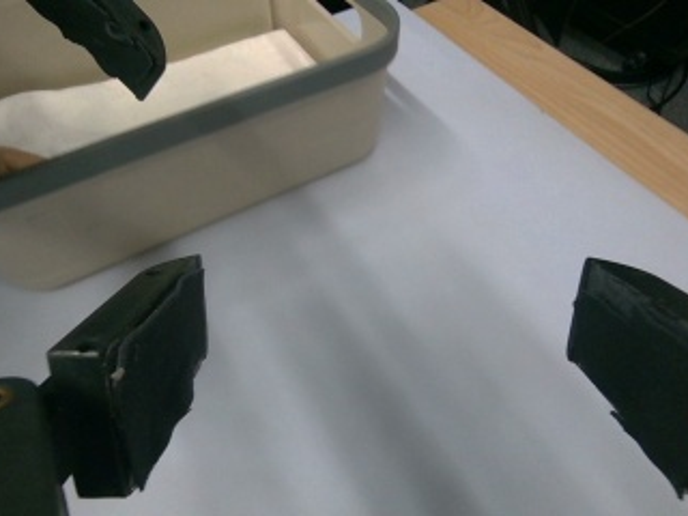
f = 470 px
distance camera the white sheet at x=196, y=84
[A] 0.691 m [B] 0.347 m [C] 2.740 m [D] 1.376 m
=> [B]
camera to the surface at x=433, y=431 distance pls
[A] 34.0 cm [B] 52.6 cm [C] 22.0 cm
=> [C]
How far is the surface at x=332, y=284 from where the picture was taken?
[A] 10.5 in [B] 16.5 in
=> [A]
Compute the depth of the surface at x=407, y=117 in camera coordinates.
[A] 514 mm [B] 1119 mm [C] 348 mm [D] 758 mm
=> [C]
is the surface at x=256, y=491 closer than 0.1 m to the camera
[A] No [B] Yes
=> [A]
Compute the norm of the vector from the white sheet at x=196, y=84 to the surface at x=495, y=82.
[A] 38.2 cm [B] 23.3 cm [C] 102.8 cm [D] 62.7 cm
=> [B]
